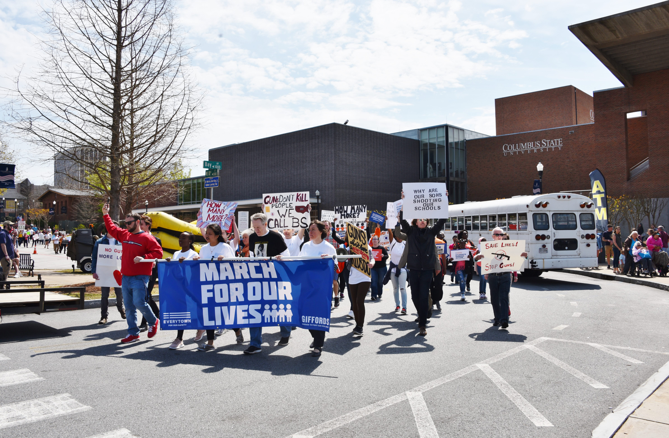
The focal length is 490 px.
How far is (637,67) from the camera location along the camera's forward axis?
1228 inches

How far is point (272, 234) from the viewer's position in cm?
759

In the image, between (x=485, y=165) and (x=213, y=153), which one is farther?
(x=213, y=153)

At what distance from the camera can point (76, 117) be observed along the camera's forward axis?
15305 mm

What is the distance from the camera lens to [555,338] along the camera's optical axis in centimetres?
791

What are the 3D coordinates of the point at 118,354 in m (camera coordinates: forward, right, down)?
(6.91, -3.02, 1.89)

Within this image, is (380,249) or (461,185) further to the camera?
(461,185)

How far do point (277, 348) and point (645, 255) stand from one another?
15.8 m

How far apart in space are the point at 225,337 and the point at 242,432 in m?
4.24

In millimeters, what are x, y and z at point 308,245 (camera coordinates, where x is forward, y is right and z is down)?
(7566, -393, 409)

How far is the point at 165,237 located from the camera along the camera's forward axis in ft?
57.3

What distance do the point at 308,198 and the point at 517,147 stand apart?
109 feet

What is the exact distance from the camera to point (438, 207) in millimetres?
9586

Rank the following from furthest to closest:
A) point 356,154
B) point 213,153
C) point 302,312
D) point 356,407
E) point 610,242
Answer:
point 213,153 > point 356,154 > point 610,242 > point 302,312 > point 356,407

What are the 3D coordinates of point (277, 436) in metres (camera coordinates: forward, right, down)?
(4.09, -0.47, 1.80)

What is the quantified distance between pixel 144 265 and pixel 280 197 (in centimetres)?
830

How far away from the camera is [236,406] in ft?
15.7

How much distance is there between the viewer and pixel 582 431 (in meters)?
4.25

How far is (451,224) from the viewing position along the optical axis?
22391 millimetres

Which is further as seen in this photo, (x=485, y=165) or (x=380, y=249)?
(x=485, y=165)

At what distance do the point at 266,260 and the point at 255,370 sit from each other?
1.56 meters

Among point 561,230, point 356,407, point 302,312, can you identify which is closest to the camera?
point 356,407

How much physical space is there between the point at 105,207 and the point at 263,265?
116 inches
